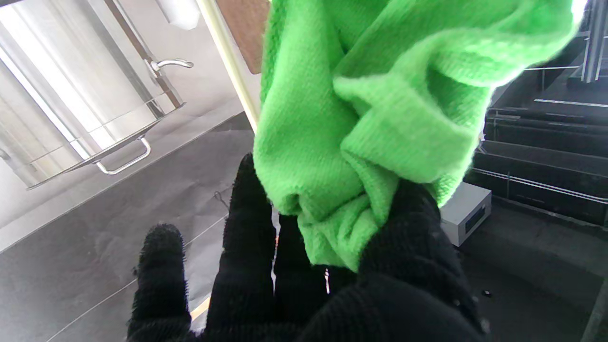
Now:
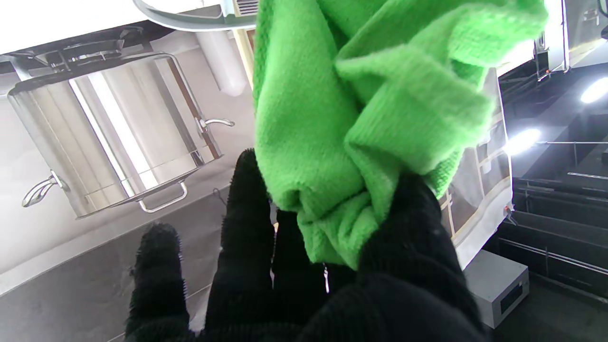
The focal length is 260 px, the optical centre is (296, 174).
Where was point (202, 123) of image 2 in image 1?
[154, 66]
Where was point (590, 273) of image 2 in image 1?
[544, 192]
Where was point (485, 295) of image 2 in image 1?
[452, 219]
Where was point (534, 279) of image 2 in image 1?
[496, 201]
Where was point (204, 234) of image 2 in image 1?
[178, 191]
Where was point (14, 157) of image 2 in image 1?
out of view
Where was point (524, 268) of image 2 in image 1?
[488, 192]
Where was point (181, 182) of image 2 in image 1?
[142, 138]
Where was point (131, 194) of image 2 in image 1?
[85, 157]
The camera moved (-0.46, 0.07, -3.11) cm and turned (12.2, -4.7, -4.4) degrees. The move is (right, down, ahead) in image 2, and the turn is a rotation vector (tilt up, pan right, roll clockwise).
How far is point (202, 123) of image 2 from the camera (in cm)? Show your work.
In image 1: (154, 66)
Lens distortion: small
With the camera's turn undone = (154, 66) rotated by (-12.2, 4.7, 4.4) degrees = (194, 121)
Parallax in x = 194 - 202 = -8 px, too small to triangulate
Depth by eye ≈ 53.5 cm
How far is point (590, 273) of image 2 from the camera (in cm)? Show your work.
In image 1: (544, 192)
Lens distortion: too large to triangulate
Depth by eye ≈ 214.1 cm
